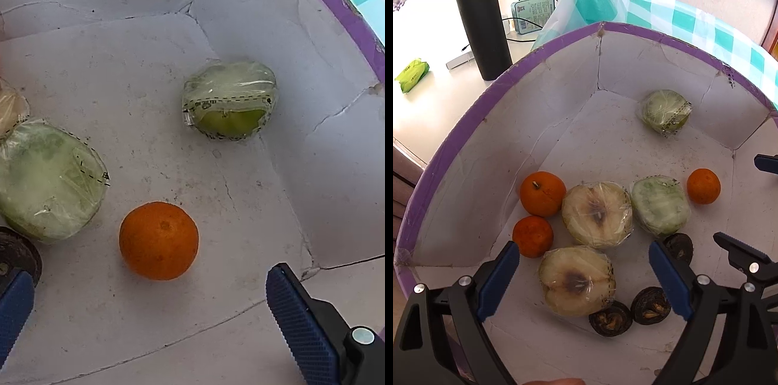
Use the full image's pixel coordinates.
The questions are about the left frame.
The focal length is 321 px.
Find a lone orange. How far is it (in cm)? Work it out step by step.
Position in the image: (157, 241)
Edges: (118, 241), (199, 241)
Size in the image = 199 − 118 = 81 px
Actual size ≈ 4.1 cm
Distance from the camera = focal length × actual size / size in the image = 321 × 4.1 / 81 = 16.2 cm
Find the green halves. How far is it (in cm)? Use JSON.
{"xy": [48, 187], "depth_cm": 15.3}
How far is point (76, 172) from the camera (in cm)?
16.2
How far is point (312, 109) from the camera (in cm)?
18.1
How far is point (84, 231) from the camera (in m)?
0.18
